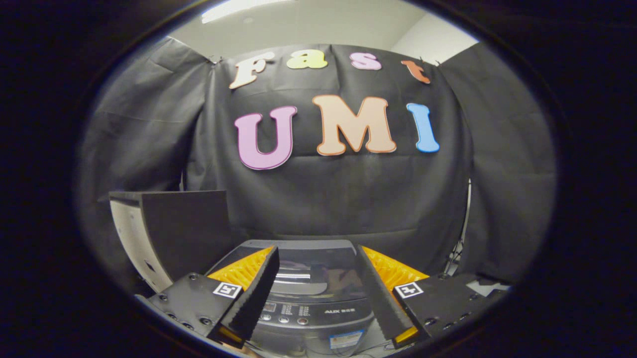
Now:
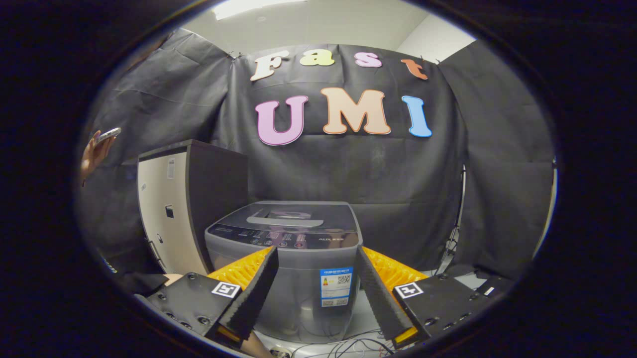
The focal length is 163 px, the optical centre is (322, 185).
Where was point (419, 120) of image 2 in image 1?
[426, 132]
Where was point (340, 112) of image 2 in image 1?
[336, 126]
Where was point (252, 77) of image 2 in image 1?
[231, 85]
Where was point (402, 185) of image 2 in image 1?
[408, 209]
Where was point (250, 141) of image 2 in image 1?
[230, 164]
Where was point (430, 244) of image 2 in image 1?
[435, 261]
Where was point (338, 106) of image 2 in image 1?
[334, 119]
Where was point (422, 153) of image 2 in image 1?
[430, 171]
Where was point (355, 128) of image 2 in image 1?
[356, 147]
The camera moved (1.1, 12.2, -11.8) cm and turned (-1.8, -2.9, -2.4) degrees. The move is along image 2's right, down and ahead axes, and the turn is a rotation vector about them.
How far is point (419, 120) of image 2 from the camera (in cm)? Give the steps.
Match in image 1: (426, 132)
Lens distortion: too large to triangulate
Depth ≈ 72.1 cm
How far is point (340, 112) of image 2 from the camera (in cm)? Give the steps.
Match in image 1: (336, 126)
Lens distortion: too large to triangulate
Depth ≈ 71.1 cm
